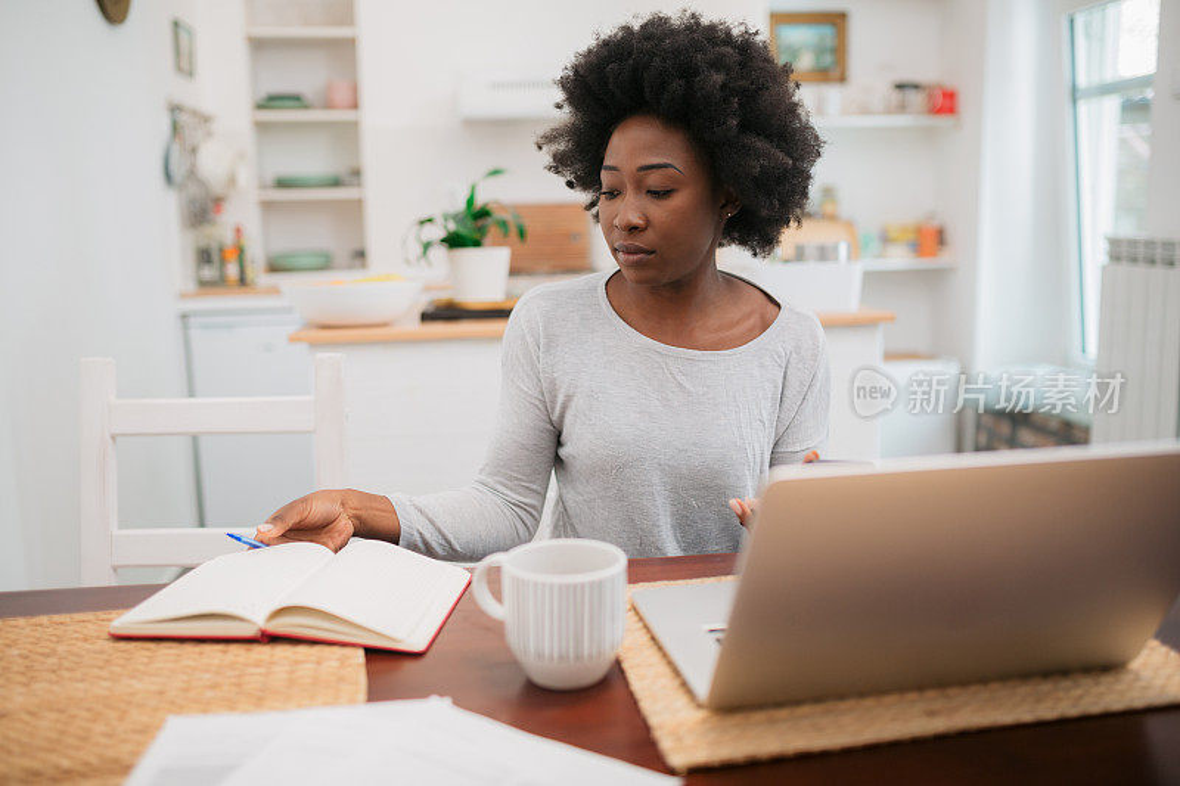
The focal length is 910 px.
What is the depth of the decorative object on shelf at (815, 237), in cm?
405.1
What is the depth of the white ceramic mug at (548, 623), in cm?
67.9
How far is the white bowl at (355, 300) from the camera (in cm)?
224.0
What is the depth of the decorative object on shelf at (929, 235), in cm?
412.9
